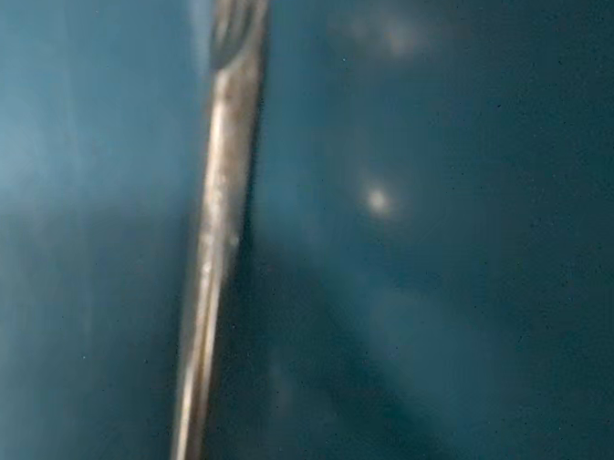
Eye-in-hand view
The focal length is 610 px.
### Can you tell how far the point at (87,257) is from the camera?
69 mm

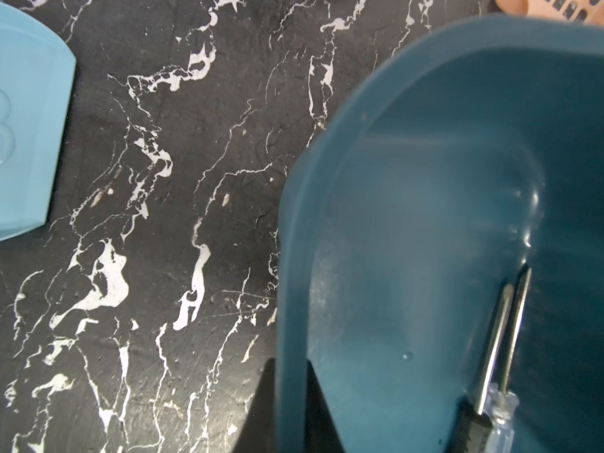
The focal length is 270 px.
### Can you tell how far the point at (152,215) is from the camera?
176 mm

